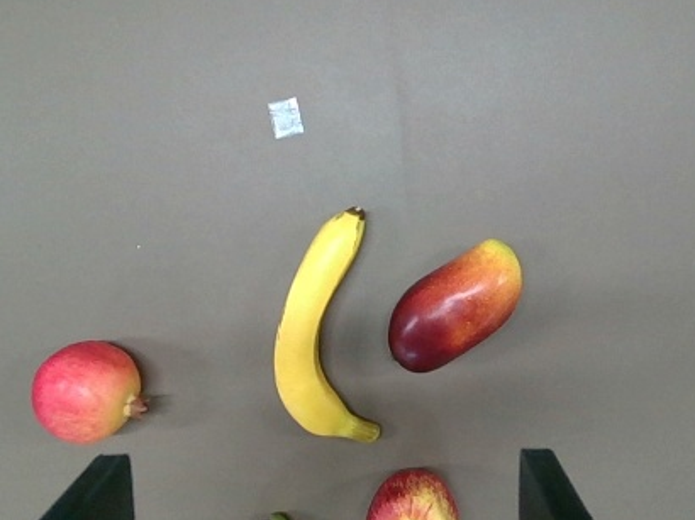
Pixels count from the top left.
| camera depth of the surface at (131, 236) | 55.4cm |
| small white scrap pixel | (287, 117) |
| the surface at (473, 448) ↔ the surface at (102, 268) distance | 34.5cm |
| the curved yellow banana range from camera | 51.9cm |
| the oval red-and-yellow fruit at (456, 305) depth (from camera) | 48.4cm |
